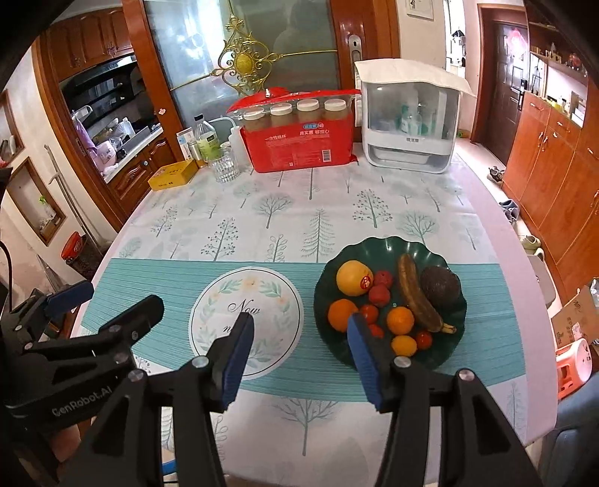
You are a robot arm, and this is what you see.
Please work out how wide the small yellow fruit at x=354, y=278 is.
[1] 11.2 centimeters
[2] 5.4 centimeters
[2]
Now determine: the browned banana or the dark green scalloped plate, which is farther from the camera?
[1] the dark green scalloped plate
[2] the browned banana
[1]
How far are the dark green scalloped plate at x=379, y=254 and the small yellow fruit at x=354, y=278 from each other?
[1] 5.2 centimeters
[2] 9.2 centimeters
[3] 16.2 centimeters
[2]
